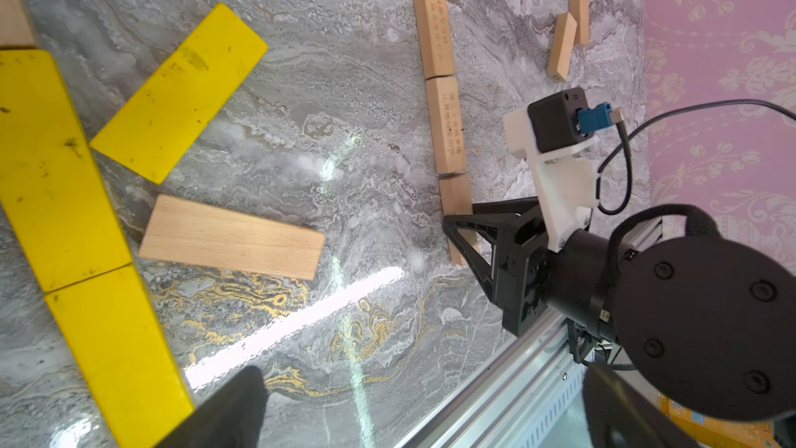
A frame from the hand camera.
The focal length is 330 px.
distance from the slanted yellow block seen at column 156, row 127 to the slanted wood block seen at column 440, row 88? I need it in mm. 189 mm
Which is nearer to us in this shot, the slanted wood block seen at column 440, row 88 or the slanted yellow block seen at column 156, row 127? the slanted yellow block
